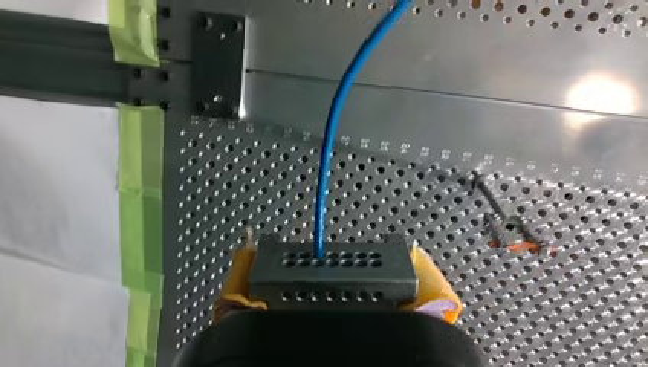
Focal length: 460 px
Query: How far does pixel 413,191 lie from the point of view of this shot, in mm? Just the number.
Result: 464
Query: distance camera pixel 285,34
Give it in mm. Just the number.
Result: 441
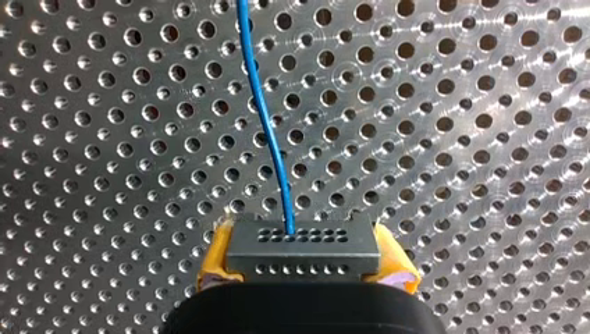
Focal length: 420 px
Query: How far does pixel 529,259 lie from the point of view of this shot, in mm? Just the number.
Result: 252
Query: distance camera pixel 530,263
Give it in mm. Just the number.
Result: 254
